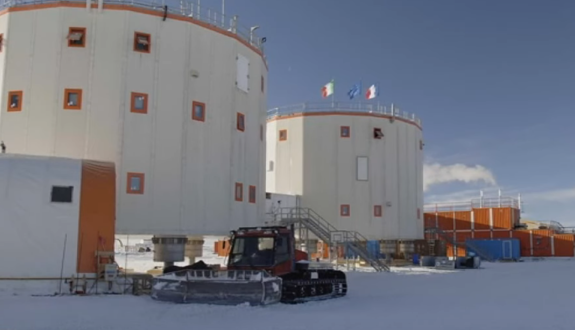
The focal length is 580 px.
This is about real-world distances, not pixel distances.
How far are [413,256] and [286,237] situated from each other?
103 feet

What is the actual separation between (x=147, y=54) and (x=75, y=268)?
1215 cm

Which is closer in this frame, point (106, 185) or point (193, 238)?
point (106, 185)

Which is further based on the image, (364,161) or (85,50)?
(364,161)

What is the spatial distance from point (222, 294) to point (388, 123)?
3328 centimetres

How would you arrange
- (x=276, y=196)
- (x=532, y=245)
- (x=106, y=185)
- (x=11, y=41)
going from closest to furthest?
(x=106, y=185) → (x=11, y=41) → (x=276, y=196) → (x=532, y=245)

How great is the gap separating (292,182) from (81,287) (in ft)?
91.4

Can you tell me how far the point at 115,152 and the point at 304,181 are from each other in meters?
22.3

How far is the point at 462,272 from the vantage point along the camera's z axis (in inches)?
1594

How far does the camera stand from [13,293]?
22020 millimetres

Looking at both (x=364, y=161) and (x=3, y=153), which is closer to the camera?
(x=3, y=153)

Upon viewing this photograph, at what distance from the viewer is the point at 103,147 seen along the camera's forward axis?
94.7ft

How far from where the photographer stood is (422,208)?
54.2 meters

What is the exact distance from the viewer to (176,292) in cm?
2035

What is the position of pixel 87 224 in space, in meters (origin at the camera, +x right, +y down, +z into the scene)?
(-8.23, 2.44, 23.83)

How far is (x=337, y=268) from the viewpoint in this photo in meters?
41.0

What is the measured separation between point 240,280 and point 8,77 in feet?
59.0

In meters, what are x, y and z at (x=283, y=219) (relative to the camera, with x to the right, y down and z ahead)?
(-0.26, 4.04, 42.59)

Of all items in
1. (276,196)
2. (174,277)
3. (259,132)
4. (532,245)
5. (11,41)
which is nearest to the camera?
(174,277)

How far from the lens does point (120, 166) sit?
94.8ft

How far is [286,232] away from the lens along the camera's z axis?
2243 cm

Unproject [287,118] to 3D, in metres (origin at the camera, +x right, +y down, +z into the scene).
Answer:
(0.01, -4.07, 50.68)

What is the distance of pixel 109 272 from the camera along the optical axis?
23131 millimetres
